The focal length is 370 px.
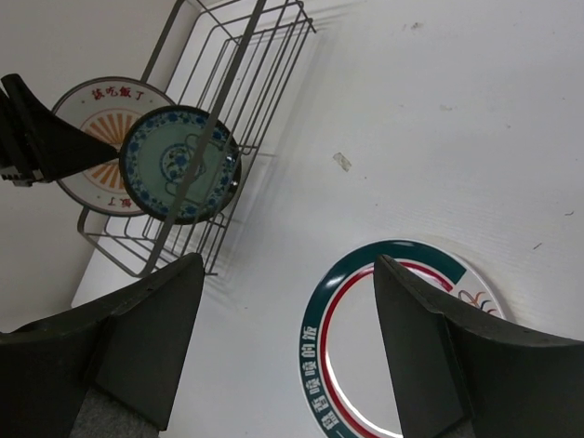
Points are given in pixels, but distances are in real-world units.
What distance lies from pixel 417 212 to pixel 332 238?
9.1cm

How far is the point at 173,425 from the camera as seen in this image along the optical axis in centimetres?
44.1

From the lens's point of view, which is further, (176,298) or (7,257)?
(7,257)

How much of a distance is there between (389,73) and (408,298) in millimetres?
350

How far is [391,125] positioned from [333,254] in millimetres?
144

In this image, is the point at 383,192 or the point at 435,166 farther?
the point at 383,192

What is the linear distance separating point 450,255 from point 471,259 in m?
0.019

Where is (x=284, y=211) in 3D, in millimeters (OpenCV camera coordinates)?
(-9, -9, 432)

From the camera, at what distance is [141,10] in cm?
74.2

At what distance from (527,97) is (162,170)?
396 millimetres

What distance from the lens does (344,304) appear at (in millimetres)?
333

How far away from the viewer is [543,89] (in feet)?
0.922

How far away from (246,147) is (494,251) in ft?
1.114

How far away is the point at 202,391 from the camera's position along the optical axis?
1.402ft

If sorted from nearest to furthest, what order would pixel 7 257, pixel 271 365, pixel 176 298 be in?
1. pixel 176 298
2. pixel 271 365
3. pixel 7 257

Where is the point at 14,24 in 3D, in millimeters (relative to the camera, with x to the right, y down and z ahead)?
(-467, -327, 618)

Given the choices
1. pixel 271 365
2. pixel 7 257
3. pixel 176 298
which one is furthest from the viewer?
pixel 7 257

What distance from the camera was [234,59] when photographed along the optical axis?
394 millimetres

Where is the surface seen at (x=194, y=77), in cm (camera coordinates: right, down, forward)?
(-18.9, -27.5, 70.9)

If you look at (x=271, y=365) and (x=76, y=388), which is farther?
(x=271, y=365)

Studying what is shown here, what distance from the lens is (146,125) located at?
44.3cm

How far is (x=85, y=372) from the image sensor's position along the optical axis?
0.071 meters

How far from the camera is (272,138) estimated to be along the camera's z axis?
1.611 feet
